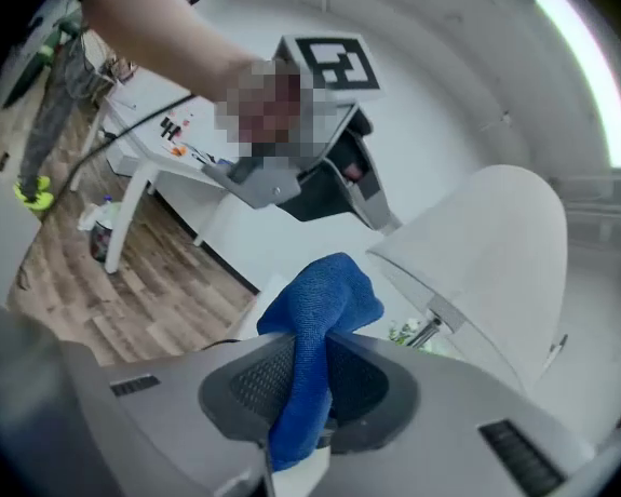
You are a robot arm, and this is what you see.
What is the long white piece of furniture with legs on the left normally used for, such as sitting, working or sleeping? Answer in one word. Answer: Working
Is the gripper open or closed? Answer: Closed on a blue object
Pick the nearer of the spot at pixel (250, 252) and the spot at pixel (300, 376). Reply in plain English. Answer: Should be the spot at pixel (300, 376).
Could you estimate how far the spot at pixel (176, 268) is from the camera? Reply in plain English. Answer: The camera is 110.8 centimeters from the spot at pixel (176, 268).
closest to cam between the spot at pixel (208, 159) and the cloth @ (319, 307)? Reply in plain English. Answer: The cloth @ (319, 307), I think.
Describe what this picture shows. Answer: A gripper holds a piece of blue fabric in a white room with a wooden floor, while a person's arm reaches in at the top near another device with a black and white square marker.
